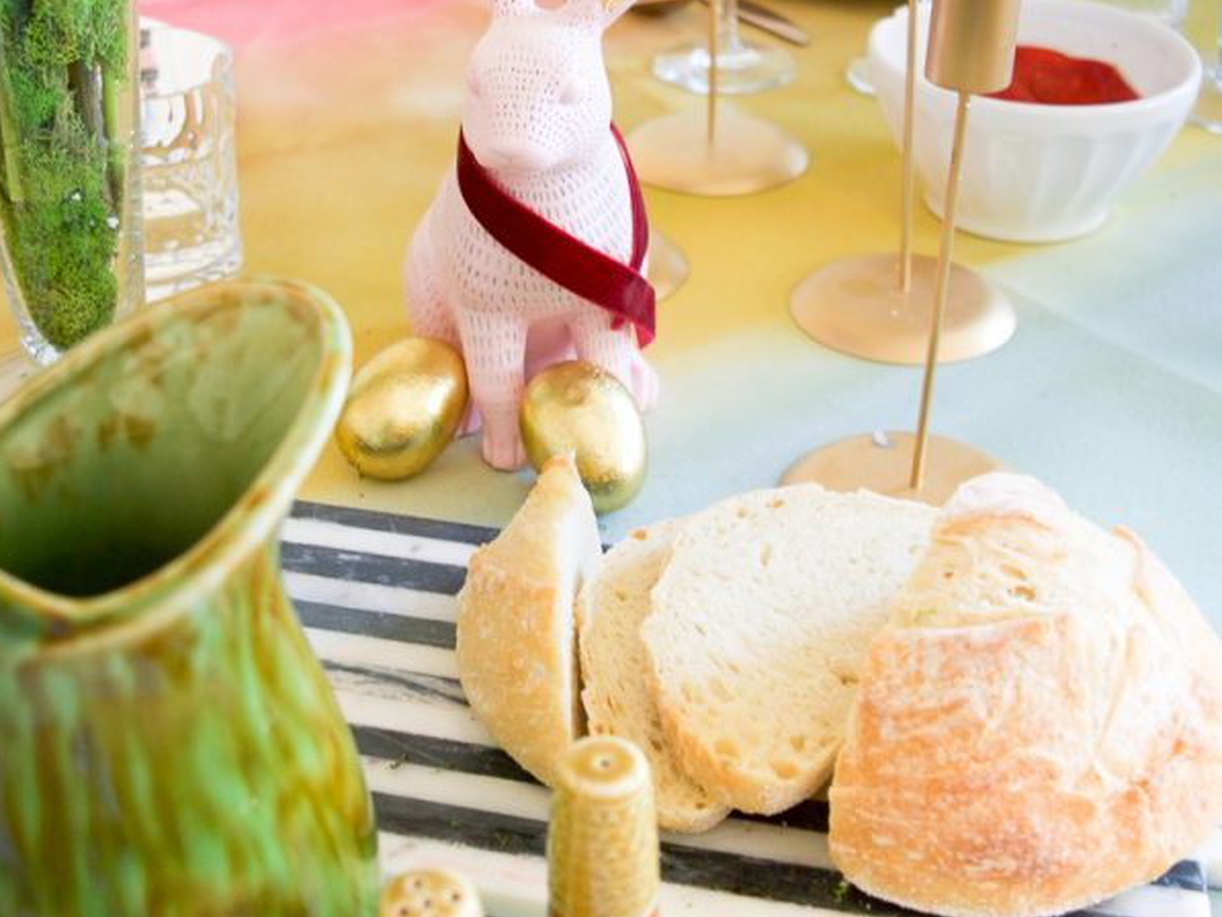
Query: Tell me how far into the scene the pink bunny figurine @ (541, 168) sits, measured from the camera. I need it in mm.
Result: 796 mm
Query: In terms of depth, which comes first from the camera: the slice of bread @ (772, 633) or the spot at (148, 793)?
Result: the spot at (148, 793)
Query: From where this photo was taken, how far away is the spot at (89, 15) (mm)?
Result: 781 mm
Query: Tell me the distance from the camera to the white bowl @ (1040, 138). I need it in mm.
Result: 940 mm
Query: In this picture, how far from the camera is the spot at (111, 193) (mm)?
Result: 824 mm
